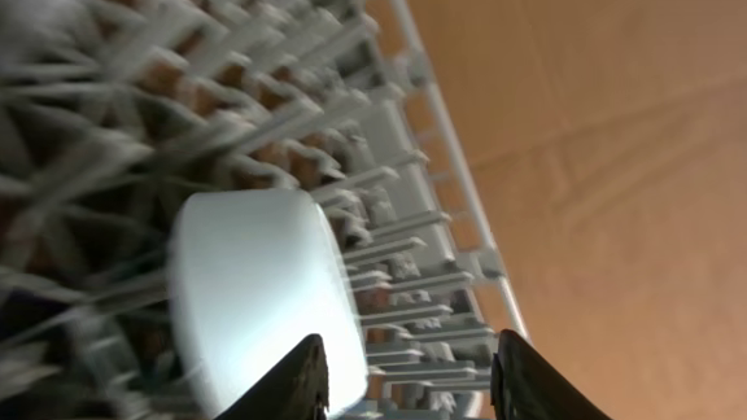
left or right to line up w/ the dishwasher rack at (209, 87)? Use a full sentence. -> To bring the tool in line with the dishwasher rack at (209, 87), nudge it left.
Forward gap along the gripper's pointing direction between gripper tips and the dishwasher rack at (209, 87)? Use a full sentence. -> To be level with the dishwasher rack at (209, 87), the gripper must still advance 0.198 m.
